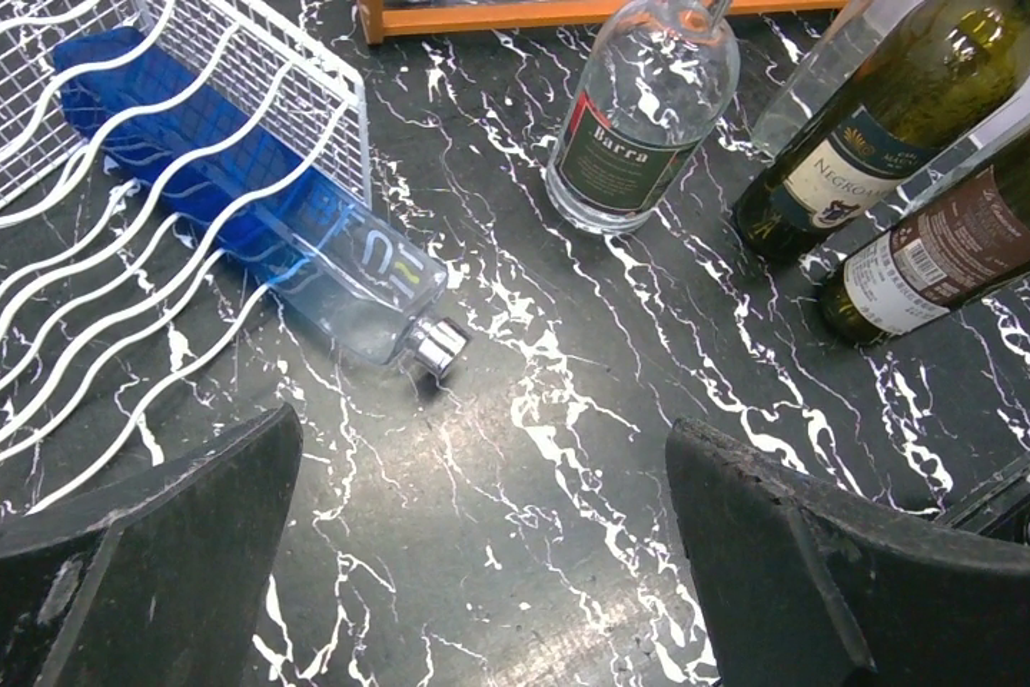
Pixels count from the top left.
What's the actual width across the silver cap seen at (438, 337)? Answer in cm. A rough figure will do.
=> around 3 cm
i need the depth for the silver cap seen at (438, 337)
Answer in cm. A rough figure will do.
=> around 38 cm
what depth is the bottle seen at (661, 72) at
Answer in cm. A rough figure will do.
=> around 35 cm
